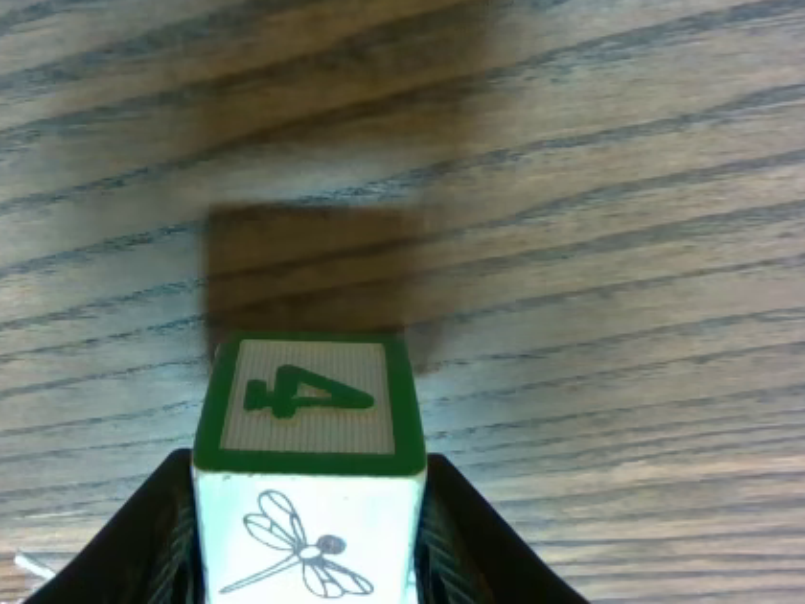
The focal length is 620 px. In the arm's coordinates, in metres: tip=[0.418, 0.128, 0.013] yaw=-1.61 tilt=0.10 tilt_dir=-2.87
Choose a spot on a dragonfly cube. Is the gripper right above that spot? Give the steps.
Dragonfly cube: pixel (307, 470)
Where the gripper would land: (324, 485)
Gap right in the image ~ -0.003 m
Gap up in the image ~ 0.016 m
Image right, in the arm's axes = (cos(yaw), sin(yaw)) = (cos(-1.61), sin(-1.61)) = (-0.039, -0.999)
Image up, in the arm's axes = (-sin(yaw), cos(yaw)) = (0.999, -0.039)
Move = gap right * image right + gap up * image up = -0.003 * (-0.039, -0.999) + 0.016 * (0.999, -0.039) = (0.016, 0.002) m
New position = tip + move = (0.418, 0.128) + (0.016, 0.002) = (0.434, 0.130) m
Length of the move = sqrt(0.016**2 + 0.002**2) = 0.016 m
Lined up (within 0.02 m)? 0.016 < 0.02, so yes
